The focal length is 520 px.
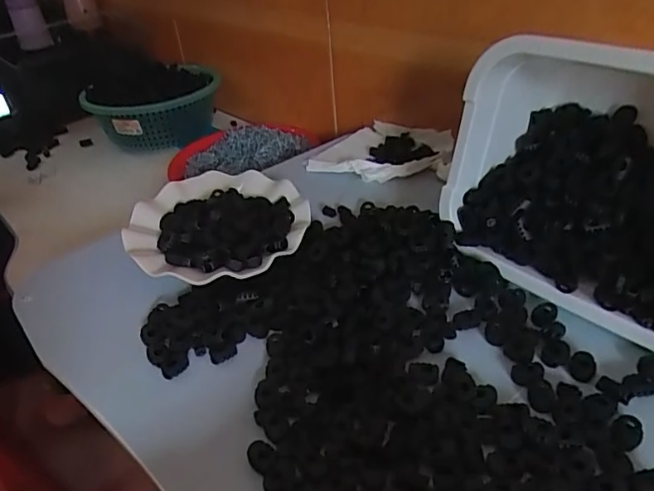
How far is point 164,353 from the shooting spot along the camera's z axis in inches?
16.37

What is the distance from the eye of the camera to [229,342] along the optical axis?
0.419m

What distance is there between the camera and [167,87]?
103.4 centimetres

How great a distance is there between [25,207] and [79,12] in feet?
2.642

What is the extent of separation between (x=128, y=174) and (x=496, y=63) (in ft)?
2.549

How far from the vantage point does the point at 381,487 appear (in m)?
0.318

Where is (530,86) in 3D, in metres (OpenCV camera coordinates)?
(0.173, -0.135, 0.452)

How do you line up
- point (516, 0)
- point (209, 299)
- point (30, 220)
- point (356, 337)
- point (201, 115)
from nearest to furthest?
point (356, 337), point (209, 299), point (516, 0), point (30, 220), point (201, 115)

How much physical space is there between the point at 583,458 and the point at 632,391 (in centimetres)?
6.8

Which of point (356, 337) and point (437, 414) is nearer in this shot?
point (437, 414)

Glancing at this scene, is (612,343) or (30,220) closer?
(612,343)

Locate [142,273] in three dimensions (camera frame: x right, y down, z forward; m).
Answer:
(-0.172, 0.026, 0.481)

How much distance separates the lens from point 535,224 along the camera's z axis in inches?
17.54

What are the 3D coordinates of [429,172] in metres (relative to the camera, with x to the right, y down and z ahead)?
(0.118, -0.083, 0.606)

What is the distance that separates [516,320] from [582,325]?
0.047 m

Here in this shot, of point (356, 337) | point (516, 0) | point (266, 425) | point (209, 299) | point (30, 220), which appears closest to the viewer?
point (266, 425)

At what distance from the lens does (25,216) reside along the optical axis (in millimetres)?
794

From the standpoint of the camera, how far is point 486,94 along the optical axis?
0.420 meters

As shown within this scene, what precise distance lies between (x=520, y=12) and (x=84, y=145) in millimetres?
835

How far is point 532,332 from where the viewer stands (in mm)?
408

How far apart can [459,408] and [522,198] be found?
19.6 centimetres

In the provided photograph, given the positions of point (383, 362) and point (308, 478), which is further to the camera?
point (383, 362)

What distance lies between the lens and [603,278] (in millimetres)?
419
